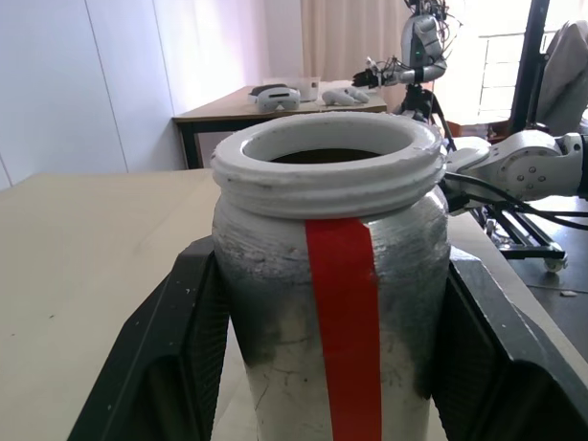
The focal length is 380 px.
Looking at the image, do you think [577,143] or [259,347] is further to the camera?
[577,143]

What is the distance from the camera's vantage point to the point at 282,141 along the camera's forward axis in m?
0.080

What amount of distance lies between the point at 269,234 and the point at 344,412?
3.9 centimetres

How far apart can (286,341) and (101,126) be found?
0.969 m

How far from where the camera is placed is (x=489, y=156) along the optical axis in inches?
13.32

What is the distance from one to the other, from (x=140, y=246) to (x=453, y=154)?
14.62 inches

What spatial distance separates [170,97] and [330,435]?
117.4 cm

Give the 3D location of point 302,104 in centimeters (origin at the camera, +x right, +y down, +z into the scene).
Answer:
(2.3, -34.2, 111.1)

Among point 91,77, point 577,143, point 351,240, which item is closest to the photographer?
point 351,240

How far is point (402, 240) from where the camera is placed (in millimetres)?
61

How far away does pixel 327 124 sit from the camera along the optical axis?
80 mm

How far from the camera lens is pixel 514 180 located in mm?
323

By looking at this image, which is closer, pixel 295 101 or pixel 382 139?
pixel 382 139

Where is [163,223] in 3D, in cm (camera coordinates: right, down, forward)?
(-18.4, 0.4, 53.1)

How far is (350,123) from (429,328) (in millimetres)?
43

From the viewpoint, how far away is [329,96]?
3.518 feet

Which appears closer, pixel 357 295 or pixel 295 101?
pixel 357 295

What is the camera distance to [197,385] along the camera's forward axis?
64mm

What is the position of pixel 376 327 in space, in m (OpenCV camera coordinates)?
(0.014, 0.018, 0.064)

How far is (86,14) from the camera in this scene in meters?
0.843

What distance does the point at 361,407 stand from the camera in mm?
71

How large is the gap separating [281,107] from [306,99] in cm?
9.7

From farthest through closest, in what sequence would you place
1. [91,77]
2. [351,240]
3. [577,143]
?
1. [91,77]
2. [577,143]
3. [351,240]
